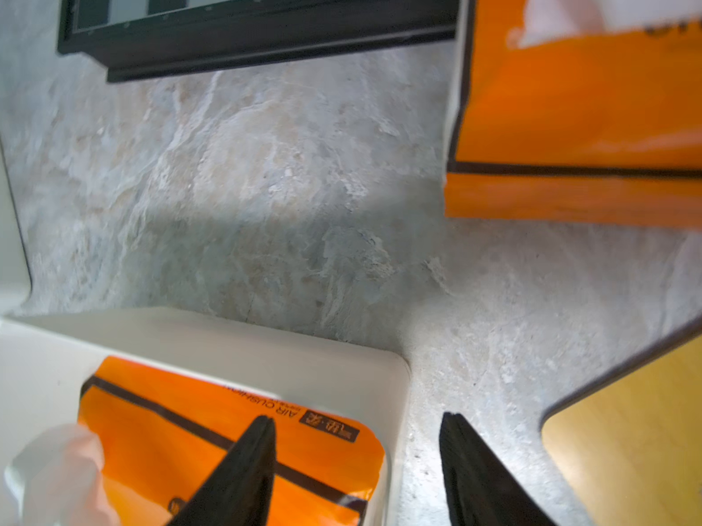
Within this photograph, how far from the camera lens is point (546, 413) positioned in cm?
16.4

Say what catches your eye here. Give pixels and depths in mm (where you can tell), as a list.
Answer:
- box (195, 328)
- worktop (242, 181): 217 mm

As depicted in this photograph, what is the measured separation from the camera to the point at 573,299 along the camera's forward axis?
0.530ft

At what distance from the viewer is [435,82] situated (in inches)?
7.20

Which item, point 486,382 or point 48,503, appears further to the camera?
point 486,382

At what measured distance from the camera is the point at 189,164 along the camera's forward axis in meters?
0.230

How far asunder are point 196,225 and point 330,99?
130 millimetres

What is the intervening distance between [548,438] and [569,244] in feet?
0.322

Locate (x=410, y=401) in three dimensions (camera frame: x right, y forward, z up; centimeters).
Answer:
(3.6, 18.2, -7.8)

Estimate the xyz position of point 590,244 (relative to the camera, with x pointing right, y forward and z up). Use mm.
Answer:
(128, 160, 9)

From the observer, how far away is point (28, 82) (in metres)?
0.281

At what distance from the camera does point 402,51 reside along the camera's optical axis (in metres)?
0.188

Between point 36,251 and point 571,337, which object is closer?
point 571,337

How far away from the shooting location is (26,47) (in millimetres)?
284

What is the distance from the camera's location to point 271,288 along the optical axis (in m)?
0.209

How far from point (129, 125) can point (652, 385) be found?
0.383 m

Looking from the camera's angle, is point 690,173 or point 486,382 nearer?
point 690,173

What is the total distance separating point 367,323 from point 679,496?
0.172 metres
